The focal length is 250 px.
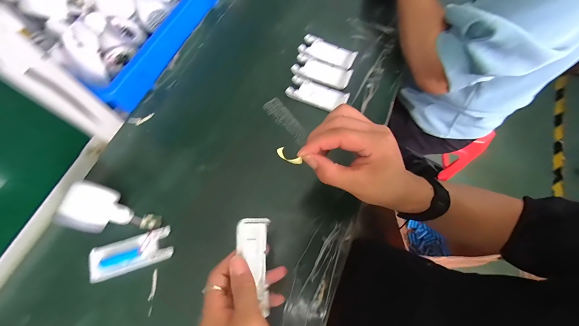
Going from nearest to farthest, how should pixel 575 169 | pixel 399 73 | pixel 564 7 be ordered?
pixel 564 7
pixel 399 73
pixel 575 169

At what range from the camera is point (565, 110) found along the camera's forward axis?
4.454 feet

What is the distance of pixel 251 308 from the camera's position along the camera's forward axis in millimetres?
225

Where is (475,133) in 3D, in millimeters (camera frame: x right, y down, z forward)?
(440, -70, 592)

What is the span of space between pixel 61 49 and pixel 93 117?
12.1 centimetres

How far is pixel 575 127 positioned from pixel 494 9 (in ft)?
5.184

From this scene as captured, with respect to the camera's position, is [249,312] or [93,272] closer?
[249,312]

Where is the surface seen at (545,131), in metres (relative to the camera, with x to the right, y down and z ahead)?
(1.409, -0.172, 1.374)

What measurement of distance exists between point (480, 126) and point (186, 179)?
0.634 metres

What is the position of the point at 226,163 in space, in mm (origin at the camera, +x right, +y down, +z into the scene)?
(-106, 0, 422)

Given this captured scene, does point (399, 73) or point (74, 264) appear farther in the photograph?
point (399, 73)

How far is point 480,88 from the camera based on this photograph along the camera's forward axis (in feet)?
1.561

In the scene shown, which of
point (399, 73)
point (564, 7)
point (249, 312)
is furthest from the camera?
point (399, 73)

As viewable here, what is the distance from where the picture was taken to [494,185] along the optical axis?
1.296 metres

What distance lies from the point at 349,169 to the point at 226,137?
0.244 meters

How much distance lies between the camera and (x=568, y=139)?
1.333m

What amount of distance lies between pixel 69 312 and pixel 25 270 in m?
0.087

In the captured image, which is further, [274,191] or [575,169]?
[575,169]

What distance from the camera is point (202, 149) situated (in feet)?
1.367

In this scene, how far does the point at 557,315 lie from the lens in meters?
0.295

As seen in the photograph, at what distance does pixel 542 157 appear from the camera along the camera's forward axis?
1.356m

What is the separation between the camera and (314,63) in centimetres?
46.9

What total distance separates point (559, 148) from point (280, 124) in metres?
1.726
